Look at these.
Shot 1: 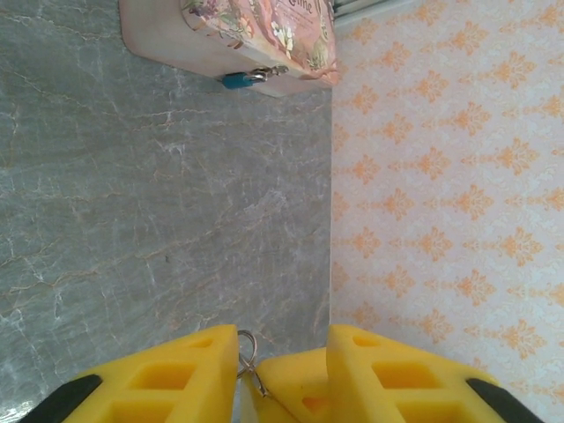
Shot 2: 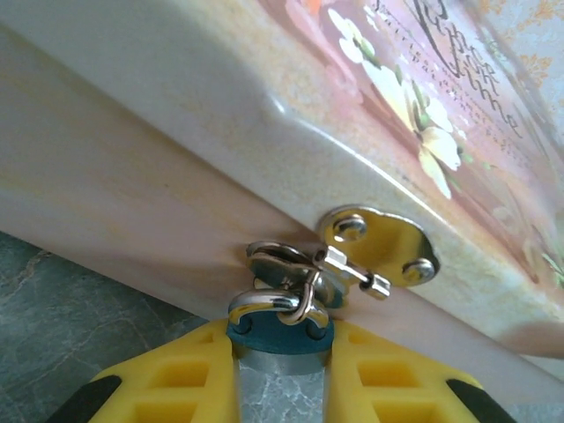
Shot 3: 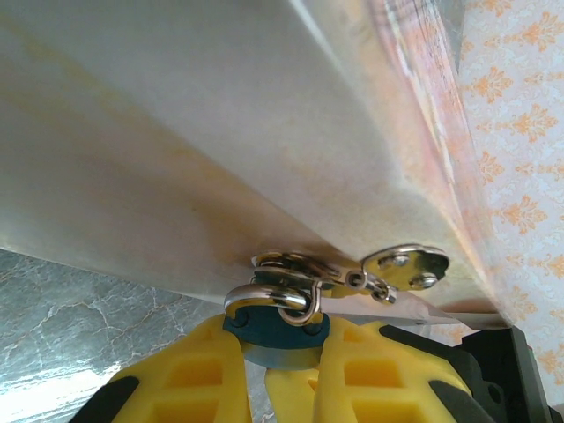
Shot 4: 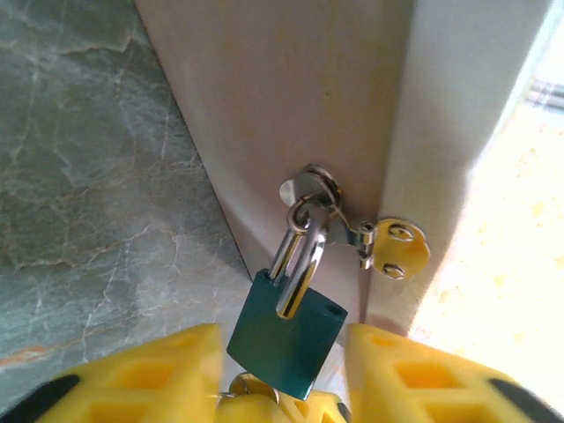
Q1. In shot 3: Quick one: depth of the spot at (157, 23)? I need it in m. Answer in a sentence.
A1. The depth is 0.034 m.

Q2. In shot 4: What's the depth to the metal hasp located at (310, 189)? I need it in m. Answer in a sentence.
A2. I'd say 0.079 m.

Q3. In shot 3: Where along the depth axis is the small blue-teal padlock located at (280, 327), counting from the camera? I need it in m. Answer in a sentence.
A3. The depth is 0.082 m.

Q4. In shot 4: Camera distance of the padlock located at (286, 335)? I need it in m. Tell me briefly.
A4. 0.089 m or so.

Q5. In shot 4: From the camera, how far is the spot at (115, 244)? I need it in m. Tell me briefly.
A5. Approximately 0.111 m.

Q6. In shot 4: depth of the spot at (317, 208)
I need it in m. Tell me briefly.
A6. 0.078 m, roughly.

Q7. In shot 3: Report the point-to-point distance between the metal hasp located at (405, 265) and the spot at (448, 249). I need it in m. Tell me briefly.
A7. About 0.009 m.

